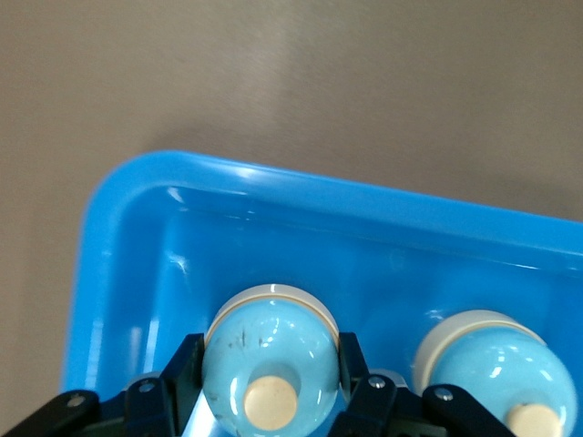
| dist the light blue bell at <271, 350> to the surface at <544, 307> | 5.6 in |
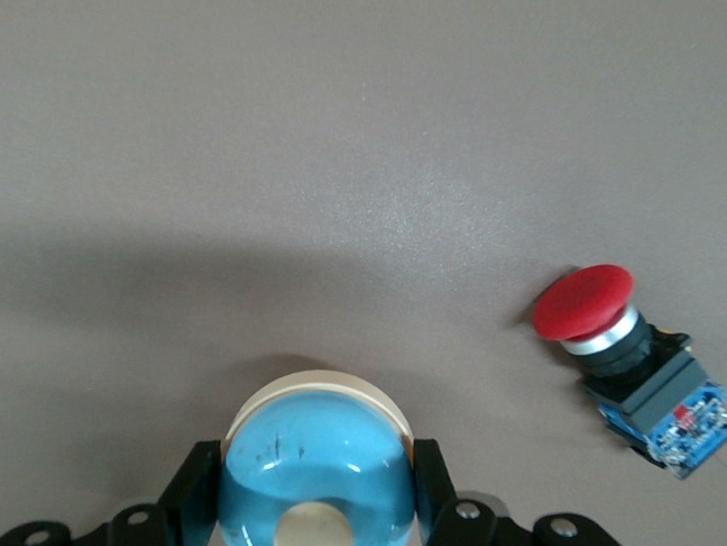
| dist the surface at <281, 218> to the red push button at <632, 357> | 5.3 in |
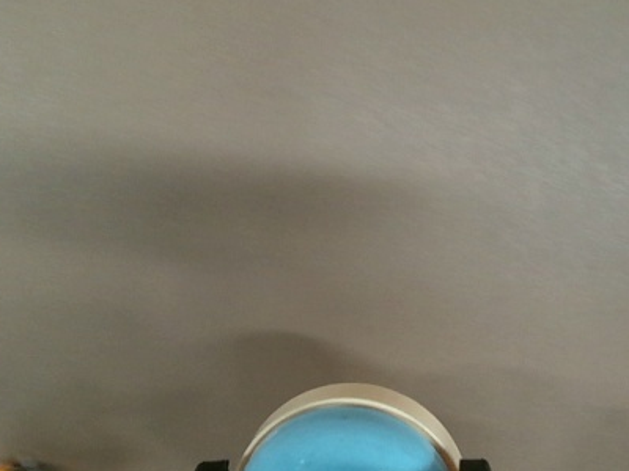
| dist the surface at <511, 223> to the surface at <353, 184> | 2.4 in |
